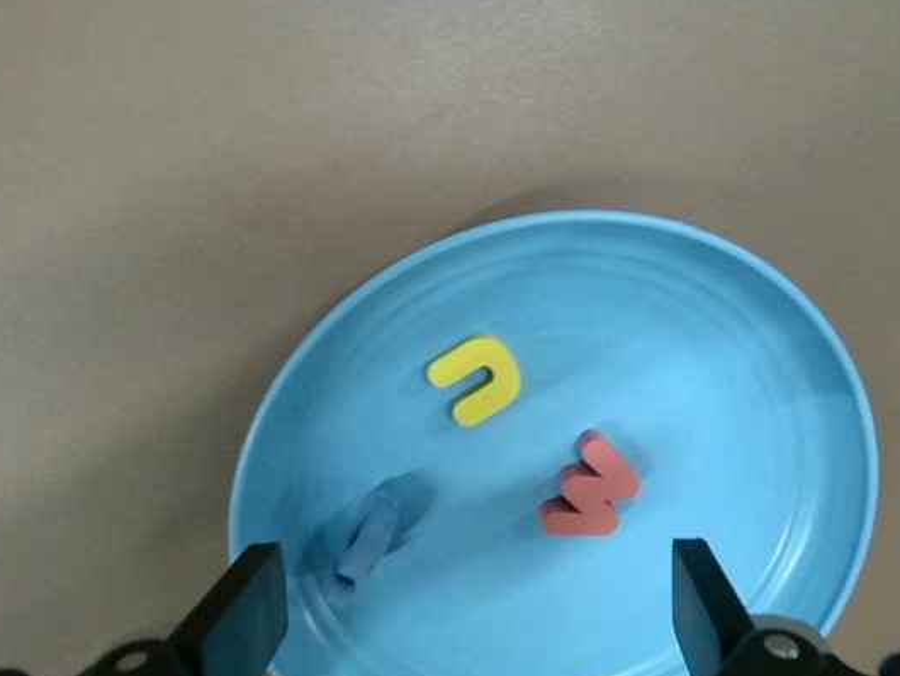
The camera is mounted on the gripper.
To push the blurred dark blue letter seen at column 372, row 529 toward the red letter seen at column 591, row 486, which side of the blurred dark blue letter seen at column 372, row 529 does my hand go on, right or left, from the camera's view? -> Left.
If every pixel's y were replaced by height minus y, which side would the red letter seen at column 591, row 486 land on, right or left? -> Right.
